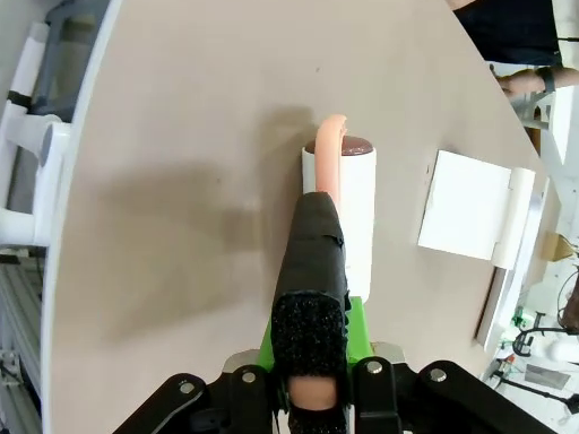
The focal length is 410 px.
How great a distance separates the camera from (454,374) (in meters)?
0.10

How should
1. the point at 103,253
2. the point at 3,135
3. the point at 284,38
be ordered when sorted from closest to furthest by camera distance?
the point at 103,253 < the point at 284,38 < the point at 3,135

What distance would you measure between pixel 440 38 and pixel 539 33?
1.080 feet

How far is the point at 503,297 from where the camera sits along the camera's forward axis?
0.91 metres

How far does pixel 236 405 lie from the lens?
93 millimetres

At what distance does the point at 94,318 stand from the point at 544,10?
67.0cm

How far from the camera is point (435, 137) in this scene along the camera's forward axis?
0.39 metres

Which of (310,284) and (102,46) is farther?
(102,46)

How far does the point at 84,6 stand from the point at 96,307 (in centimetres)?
82.8

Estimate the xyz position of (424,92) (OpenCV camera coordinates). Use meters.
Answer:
(0.123, -0.115, 0.349)

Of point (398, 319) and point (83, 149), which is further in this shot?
point (398, 319)

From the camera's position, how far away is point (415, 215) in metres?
0.39

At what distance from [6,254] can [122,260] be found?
883mm

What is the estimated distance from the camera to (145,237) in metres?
0.18

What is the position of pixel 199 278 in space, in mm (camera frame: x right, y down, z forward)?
(-48, 33, 213)

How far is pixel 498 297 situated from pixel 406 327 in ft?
1.31

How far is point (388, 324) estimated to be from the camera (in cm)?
40.9

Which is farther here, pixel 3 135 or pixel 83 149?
pixel 3 135

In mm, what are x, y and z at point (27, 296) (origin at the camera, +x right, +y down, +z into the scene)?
(-459, 137, 605)

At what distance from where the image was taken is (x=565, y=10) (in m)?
0.45

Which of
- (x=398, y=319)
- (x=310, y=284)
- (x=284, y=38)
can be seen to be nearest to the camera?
(x=310, y=284)

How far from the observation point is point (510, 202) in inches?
15.25

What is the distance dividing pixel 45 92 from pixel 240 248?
82.1 centimetres
